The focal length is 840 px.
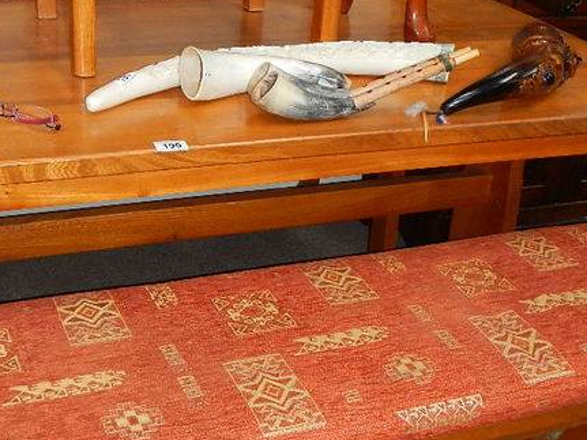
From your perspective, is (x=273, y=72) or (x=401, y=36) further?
(x=401, y=36)

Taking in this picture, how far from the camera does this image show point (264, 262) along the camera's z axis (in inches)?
90.4

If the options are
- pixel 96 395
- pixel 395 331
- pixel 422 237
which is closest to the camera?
pixel 96 395

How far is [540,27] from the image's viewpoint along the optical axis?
148 centimetres

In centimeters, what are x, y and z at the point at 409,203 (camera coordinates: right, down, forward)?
(24, -3, 176)

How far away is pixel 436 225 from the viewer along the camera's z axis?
2326 millimetres

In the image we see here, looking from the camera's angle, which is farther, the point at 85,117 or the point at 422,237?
the point at 422,237

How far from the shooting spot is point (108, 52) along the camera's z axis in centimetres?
134

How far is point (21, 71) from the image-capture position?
4.03 feet

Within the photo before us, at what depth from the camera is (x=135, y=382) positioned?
106 cm

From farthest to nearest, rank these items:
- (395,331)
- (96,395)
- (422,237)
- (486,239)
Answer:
(422,237) → (486,239) → (395,331) → (96,395)

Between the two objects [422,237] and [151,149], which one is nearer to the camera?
[151,149]

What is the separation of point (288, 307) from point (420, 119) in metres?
0.34

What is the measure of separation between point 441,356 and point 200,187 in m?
0.41

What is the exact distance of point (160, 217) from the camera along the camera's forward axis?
156 cm

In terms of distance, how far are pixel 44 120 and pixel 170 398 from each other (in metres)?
0.39

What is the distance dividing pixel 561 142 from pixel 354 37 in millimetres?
403

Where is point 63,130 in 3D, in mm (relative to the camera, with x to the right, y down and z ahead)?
(-300, -117, 1076)

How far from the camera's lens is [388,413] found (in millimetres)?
1078

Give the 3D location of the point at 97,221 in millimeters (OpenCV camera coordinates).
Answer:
(-358, 2, 1508)

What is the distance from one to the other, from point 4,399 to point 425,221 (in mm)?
1556

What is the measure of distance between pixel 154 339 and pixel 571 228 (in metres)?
0.83

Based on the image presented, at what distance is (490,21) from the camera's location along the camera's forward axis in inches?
65.9
